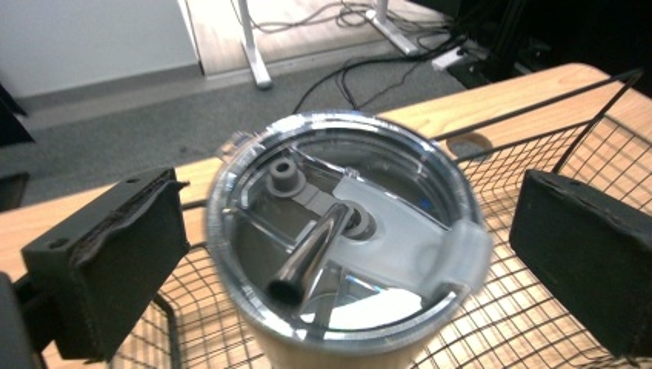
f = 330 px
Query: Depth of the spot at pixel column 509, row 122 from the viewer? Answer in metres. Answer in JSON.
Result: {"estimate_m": 0.37}
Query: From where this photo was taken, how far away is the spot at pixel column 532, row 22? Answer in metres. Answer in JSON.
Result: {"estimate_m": 1.36}
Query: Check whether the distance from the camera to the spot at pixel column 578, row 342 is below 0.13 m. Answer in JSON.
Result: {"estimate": false}
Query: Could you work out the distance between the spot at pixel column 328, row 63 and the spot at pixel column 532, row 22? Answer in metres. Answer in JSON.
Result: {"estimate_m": 0.88}
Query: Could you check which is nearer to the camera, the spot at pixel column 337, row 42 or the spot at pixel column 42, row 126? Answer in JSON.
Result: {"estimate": "spot at pixel column 42, row 126"}
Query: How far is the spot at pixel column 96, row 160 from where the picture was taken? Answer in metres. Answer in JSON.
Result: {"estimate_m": 1.23}
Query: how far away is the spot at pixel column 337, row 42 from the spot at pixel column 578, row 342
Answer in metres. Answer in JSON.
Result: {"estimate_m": 1.75}
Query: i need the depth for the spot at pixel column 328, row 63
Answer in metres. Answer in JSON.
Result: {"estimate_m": 1.61}
